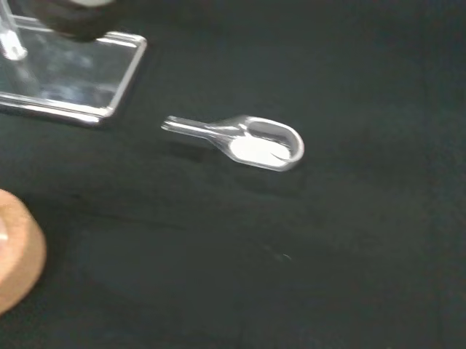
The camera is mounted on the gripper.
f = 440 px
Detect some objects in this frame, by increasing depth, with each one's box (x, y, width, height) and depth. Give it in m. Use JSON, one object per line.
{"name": "round cork object", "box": [0, 190, 46, 126], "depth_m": 0.263}
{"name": "clear plastic scoop", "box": [162, 116, 142, 56], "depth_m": 0.331}

